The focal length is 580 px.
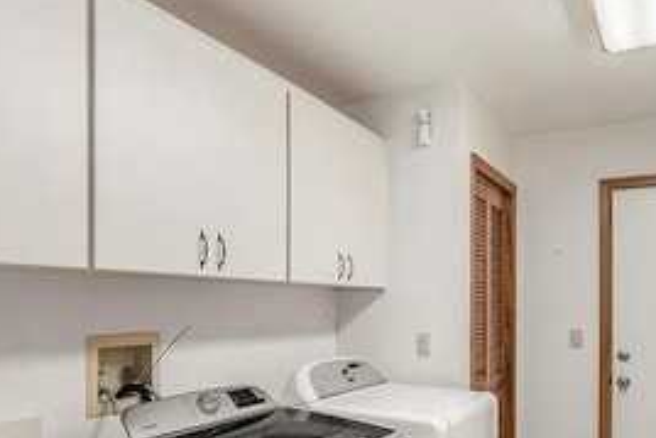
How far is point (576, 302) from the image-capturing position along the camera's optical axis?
340cm

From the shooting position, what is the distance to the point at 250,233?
1.93 meters

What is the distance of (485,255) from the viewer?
3140 millimetres

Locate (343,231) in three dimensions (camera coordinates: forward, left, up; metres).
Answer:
(2.46, -0.07, -0.08)

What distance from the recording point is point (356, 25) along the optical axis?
230 centimetres

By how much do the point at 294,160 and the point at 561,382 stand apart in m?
2.29

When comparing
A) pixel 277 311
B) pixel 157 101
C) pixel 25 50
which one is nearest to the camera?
pixel 25 50

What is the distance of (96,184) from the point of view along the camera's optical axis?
145 cm

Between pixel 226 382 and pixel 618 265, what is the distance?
2.41 m

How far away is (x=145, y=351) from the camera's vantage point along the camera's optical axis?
1.91 m

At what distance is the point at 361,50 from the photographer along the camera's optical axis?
2.49 m

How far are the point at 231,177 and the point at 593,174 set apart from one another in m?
2.46

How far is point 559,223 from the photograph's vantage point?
3524 millimetres

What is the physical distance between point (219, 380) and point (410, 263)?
42.5 inches

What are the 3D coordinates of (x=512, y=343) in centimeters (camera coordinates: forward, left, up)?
(338, -112, -77)

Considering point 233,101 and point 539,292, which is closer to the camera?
point 233,101

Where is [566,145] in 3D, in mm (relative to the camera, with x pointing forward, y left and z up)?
(3580, -1437, 398)

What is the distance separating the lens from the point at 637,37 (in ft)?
7.07

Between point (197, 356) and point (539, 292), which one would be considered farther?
point (539, 292)

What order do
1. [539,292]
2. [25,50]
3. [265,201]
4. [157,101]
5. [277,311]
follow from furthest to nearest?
[539,292] > [277,311] > [265,201] > [157,101] > [25,50]

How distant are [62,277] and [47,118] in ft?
1.76

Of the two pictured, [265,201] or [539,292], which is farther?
[539,292]

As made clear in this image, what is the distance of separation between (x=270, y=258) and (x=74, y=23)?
2.94ft
